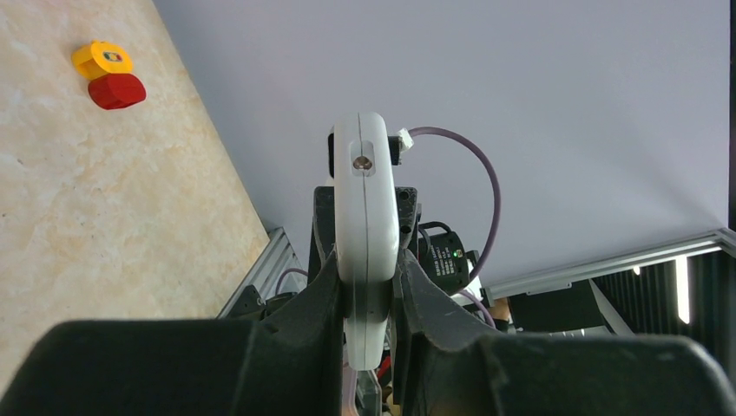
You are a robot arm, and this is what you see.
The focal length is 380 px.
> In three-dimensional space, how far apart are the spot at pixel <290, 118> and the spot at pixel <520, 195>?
approximately 20.2 inches
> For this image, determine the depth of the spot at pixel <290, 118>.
approximately 30.5 inches
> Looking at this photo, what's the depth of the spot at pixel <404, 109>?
approximately 29.4 inches
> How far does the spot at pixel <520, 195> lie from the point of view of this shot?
approximately 31.6 inches
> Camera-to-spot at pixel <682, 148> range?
approximately 28.9 inches
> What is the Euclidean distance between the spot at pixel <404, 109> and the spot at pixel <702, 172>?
approximately 24.3 inches
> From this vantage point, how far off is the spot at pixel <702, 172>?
approximately 29.5 inches
